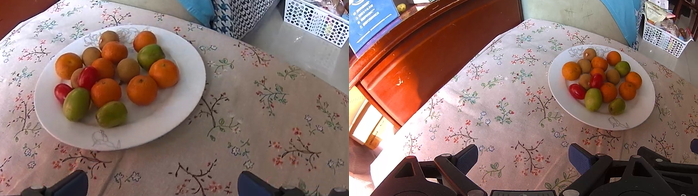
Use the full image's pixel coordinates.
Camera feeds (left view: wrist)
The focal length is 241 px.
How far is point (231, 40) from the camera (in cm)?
32.0
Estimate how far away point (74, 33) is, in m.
0.353
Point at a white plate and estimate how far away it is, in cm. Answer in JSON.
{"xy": [182, 100], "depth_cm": 24.6}
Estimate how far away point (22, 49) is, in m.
0.342
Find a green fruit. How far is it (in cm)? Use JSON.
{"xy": [112, 113], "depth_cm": 22.5}
